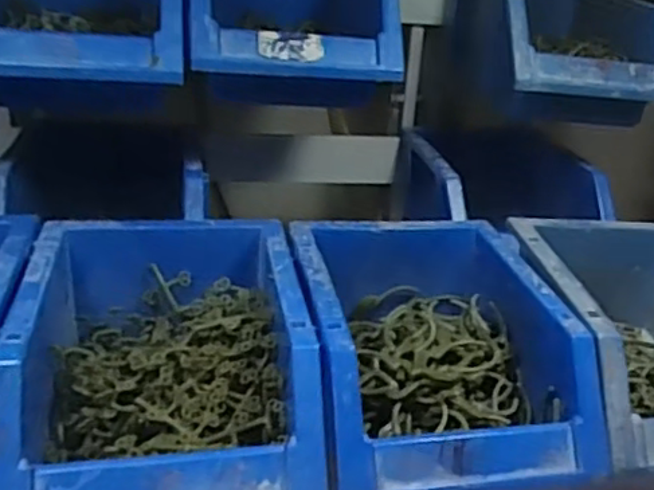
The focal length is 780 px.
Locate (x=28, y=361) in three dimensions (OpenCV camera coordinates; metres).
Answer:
(-0.114, 0.045, 0.317)

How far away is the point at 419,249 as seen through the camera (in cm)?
46.2

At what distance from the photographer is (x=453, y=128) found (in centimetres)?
65.5

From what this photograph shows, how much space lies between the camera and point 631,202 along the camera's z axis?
1.023 m

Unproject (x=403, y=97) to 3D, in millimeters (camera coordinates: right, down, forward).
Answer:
(65, -123, 650)

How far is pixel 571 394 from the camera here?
34.4 centimetres

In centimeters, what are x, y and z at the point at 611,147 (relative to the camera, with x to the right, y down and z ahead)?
(38.2, -13.2, 101.4)

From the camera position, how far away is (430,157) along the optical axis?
57.5 centimetres

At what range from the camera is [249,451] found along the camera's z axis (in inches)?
12.36

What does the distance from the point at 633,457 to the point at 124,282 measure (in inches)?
10.90

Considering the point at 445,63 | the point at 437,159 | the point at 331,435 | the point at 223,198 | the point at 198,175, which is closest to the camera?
the point at 331,435

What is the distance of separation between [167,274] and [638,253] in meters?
0.288

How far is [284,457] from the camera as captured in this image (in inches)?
12.28

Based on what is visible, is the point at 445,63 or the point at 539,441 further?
the point at 445,63

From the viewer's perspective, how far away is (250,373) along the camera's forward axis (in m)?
0.366

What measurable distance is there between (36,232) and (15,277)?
5.2 cm

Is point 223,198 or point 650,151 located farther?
point 650,151

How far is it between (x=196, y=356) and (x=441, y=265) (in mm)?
164

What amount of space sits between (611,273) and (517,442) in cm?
19.0

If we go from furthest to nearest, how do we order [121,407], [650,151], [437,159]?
[650,151]
[437,159]
[121,407]

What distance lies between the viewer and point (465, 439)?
1.074 ft

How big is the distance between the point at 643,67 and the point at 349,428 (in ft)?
1.083

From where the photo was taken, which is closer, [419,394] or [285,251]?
[419,394]
